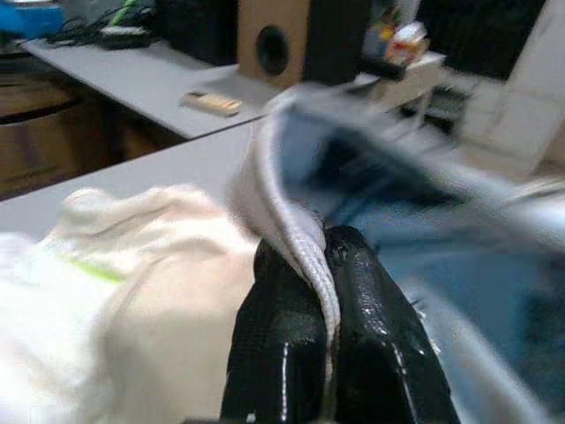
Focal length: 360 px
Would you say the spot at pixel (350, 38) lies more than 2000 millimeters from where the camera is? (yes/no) no
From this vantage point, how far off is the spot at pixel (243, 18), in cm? Roughly 86.7 centimeters.
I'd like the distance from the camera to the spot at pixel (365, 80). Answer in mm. The camera is 997 millimeters from the spot at pixel (365, 80).
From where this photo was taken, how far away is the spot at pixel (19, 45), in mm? It's about 934 millimeters away.
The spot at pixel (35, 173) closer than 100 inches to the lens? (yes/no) yes
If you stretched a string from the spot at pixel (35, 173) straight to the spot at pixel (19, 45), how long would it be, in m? 0.335 meters
